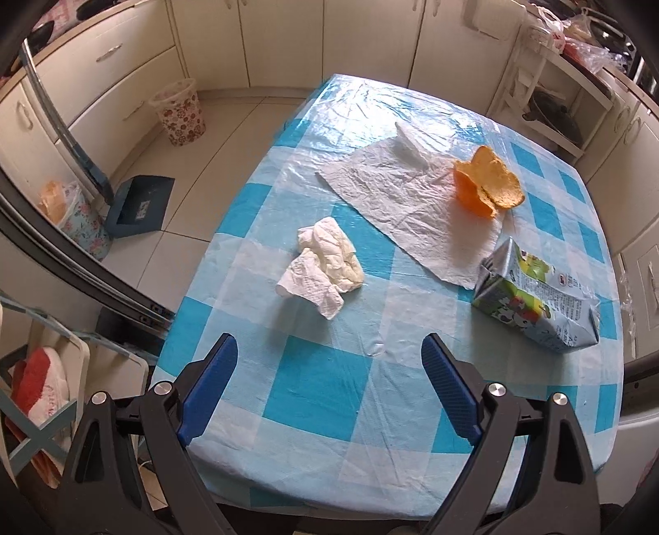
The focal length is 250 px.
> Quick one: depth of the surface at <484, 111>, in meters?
0.780 meters.
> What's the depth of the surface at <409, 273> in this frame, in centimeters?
Estimated at 17.9 centimeters.
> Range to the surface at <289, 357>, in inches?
5.9 inches from the camera.
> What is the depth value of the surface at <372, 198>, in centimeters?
About 20.7 centimeters.
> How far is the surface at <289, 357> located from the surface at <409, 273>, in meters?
Close to 0.102 meters.
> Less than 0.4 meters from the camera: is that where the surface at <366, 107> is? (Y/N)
Y
